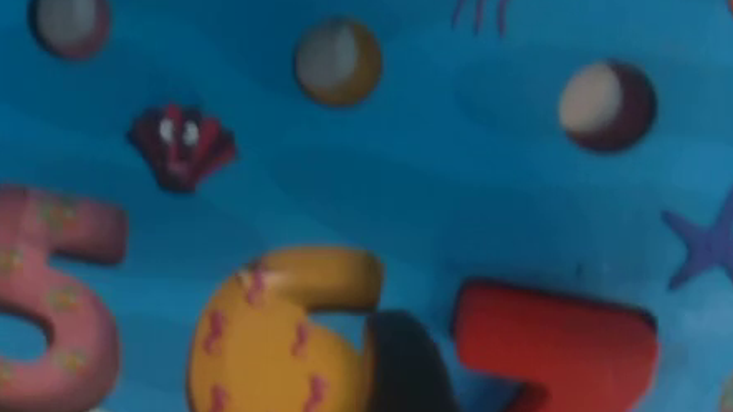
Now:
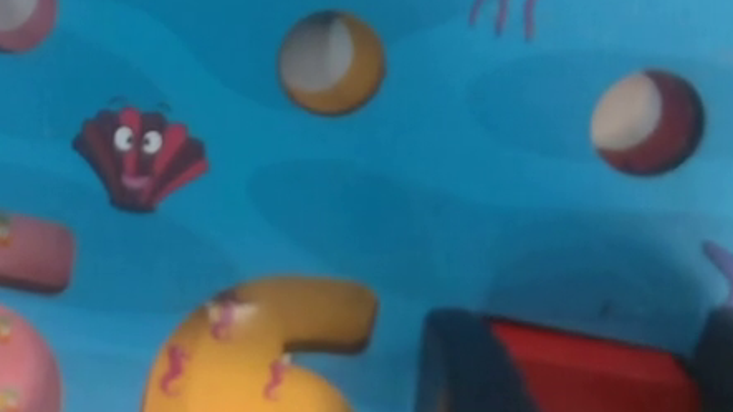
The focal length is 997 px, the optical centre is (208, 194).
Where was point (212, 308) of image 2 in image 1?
[245, 276]
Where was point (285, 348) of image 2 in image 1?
[307, 310]
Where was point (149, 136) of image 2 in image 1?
[188, 128]
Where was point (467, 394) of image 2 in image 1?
on the gripper
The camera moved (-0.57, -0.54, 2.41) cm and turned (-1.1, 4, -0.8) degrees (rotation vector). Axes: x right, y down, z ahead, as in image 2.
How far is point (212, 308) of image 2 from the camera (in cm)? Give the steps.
In image 1: (245, 276)
Lens distortion: small
Corrected for the turn = (245, 276) rotated by (1.1, -4, 0.8) degrees = (174, 257)
Shift in y = 257 - 308 = -51 px
Pixels from centre = 257 - 194 = 63 px
Depth = (focal length * move down - pixels from centre * move ahead) / shift = (997 * (-0.54) - 63 * 2.41) / (-51) = (-538.38 - 151.83) / (-51) = -690.21 / (-51) = 13.5 cm
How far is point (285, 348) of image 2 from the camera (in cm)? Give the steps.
In image 1: (307, 310)
Lens distortion: small
Corrected for the turn = (307, 310) rotated by (1.1, -4, 0.8) degrees = (235, 291)
Shift in y = 291 - 348 = -57 px
Pixels from centre = 291 - 194 = 97 px
Depth = (focal length * move down - pixels from centre * move ahead) / shift = (997 * (-0.54) - 97 * 2.41) / (-57) = (-538.38 - 233.77) / (-57) = -772.15 / (-57) = 13.5 cm
